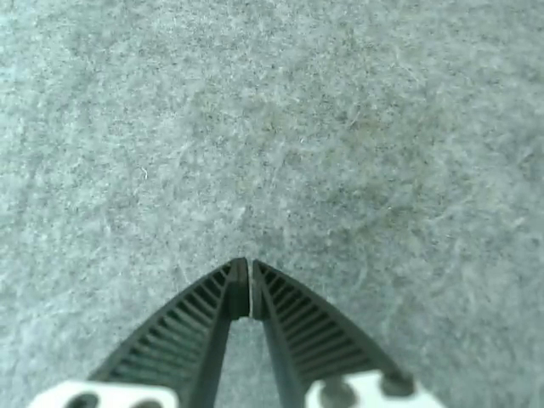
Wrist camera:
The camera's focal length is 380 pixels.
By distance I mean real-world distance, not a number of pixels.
pixel x=382, y=218 ↔ pixel x=218, y=283 distance	0.084 metres
spatial distance pixel x=307, y=258 to pixel x=433, y=93	0.105 metres
range pixel x=525, y=76 to pixel x=329, y=217	0.129 metres
camera-nearest of pixel x=329, y=217 and pixel x=525, y=76	pixel x=329, y=217
farther item, pixel x=218, y=283 vs pixel x=307, y=258	pixel x=307, y=258
